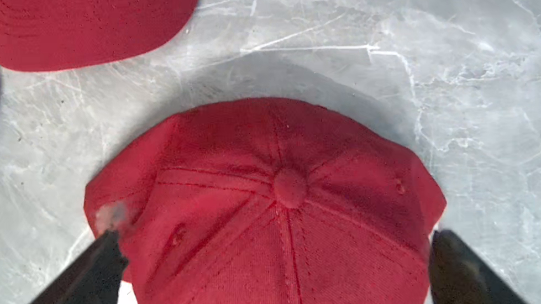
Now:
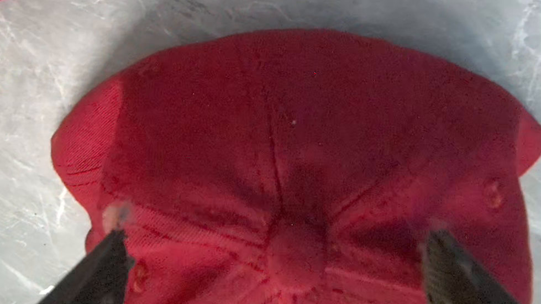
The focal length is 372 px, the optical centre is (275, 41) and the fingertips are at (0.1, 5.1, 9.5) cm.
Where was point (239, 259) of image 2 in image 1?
[256, 193]
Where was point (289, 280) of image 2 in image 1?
[286, 197]
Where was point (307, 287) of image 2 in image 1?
[296, 204]
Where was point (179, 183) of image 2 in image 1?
[219, 154]
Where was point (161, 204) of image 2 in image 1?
[207, 167]
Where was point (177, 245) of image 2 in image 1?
[216, 192]
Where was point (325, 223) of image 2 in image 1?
[306, 173]
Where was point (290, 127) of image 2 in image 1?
[286, 128]
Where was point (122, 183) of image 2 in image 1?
[179, 160]
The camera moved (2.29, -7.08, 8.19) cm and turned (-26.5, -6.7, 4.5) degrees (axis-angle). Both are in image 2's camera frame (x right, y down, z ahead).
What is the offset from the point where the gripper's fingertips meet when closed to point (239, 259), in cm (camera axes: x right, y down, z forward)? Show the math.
Match in image 1: (256, 193)
Lens distortion: small
With the camera's turn undone = (256, 193) rotated by (26.5, 6.7, -4.5) degrees = (305, 13)
Shift in y = 13 − 259 = -246 px
Pixels from centre = 13 − 41 = -28 px
Depth = (focal length × move down − pixels from centre × move ahead) ÷ shift = (372 × (-7.08) − (-28) × 8.19) ÷ (-246) = (-2633.76 − (-229.32)) ÷ (-246) = -2404.44 ÷ (-246) = 9.8 cm
Right of the camera ≈ -0.9 cm
Down from the camera ≈ 5.3 cm
From the fingertips = (right, down, depth) − fingertips = (-0.9, 5.3, 9.8) − (0.1, 5.1, 9.5) = (-1.0, 0.2, 0.3) cm
Would the fingertips close on that exact spot? yes
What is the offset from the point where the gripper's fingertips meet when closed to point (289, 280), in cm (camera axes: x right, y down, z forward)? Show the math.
Match in image 1: (286, 197)
Lens distortion: small
With the camera's turn undone = (286, 197) rotated by (26.5, 6.7, -4.5) degrees = (333, 14)
Shift in y = 14 − 280 = -266 px
Pixels from centre = 14 − 41 = -27 px
Depth = (focal length × move down − pixels from centre × move ahead) ÷ shift = (372 × (-7.08) − (-27) × 8.19) ÷ (-266) = (-2633.76 − (-221.13)) ÷ (-266) = -2412.63 ÷ (-266) = 9.1 cm
Right of the camera ≈ 0.3 cm
Down from the camera ≈ 5.4 cm
From the fingertips = (right, down, depth) − fingertips = (0.3, 5.4, 9.1) − (0.1, 5.1, 9.5) = (0.2, 0.3, -0.4) cm
Would the fingertips close on that exact spot? yes
